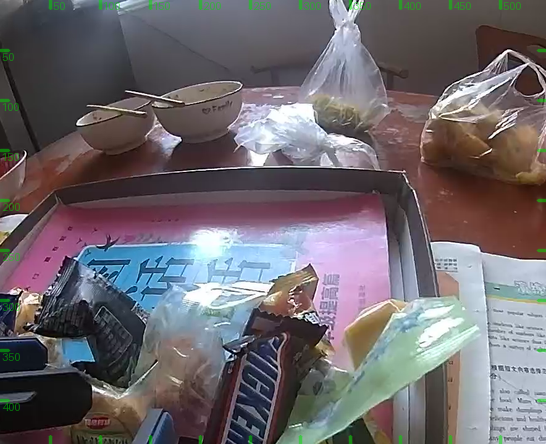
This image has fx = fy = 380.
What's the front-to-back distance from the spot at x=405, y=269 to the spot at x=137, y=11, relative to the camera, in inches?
37.8
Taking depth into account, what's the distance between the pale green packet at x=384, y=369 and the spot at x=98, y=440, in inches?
4.2
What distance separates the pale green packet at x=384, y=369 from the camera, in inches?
4.2
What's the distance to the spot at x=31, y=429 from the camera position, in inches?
3.3
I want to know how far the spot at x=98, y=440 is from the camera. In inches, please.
4.4
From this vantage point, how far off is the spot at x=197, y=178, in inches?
11.6
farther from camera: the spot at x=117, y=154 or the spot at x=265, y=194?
spot at x=117, y=154
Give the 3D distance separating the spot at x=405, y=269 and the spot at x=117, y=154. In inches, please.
16.6
